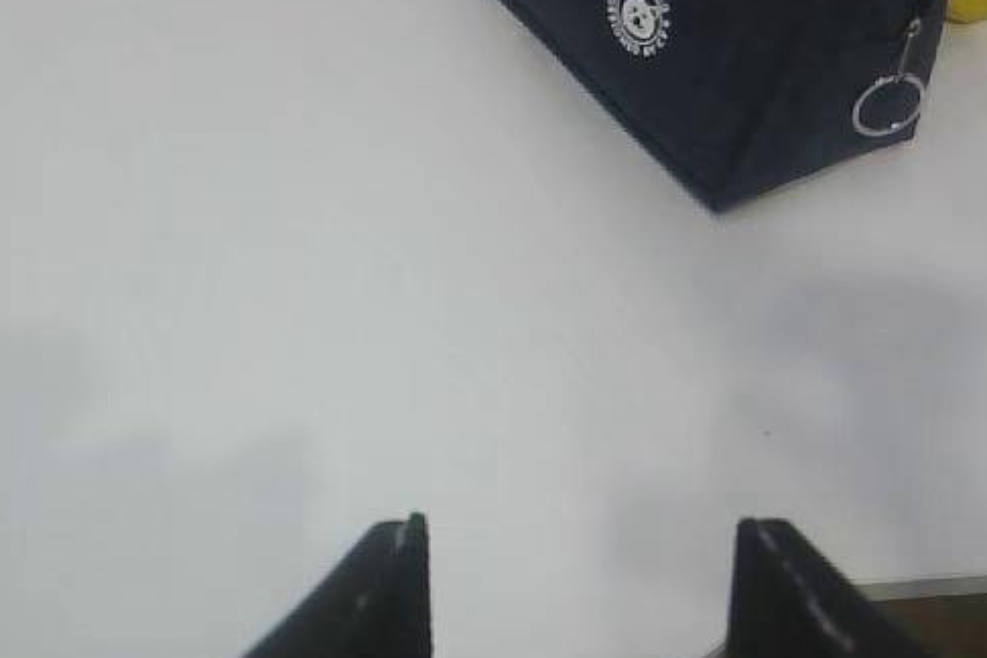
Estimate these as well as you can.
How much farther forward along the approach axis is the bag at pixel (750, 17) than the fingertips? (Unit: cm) Measured along the approach axis, the fingertips are short of the bag at pixel (750, 17) by 27.2 centimeters.
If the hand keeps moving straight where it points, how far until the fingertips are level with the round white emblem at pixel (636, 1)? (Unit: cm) Depth-wise, along the approach, the round white emblem at pixel (636, 1) lies in front of the fingers by 31.2 centimeters.
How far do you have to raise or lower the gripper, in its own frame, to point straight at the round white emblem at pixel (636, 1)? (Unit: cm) The TCP, moving up or down in the gripper's frame to center on the round white emblem at pixel (636, 1), needs to go 5.1 centimeters up.
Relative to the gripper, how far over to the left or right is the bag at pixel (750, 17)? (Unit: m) To line the gripper up with the bag at pixel (750, 17), it needs to move 0.063 meters right.
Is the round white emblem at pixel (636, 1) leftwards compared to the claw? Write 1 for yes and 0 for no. 0
